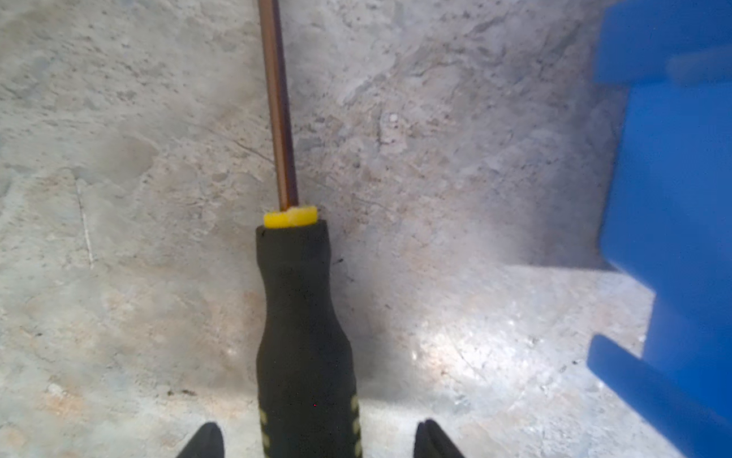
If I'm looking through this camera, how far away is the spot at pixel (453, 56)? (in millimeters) 89mm
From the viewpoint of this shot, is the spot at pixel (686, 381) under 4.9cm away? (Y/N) N
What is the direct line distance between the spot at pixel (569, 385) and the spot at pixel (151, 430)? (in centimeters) 12.3cm
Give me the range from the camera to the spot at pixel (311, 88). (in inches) 3.5in
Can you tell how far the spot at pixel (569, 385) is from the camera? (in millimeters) 115mm
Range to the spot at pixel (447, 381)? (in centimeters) 11.3cm
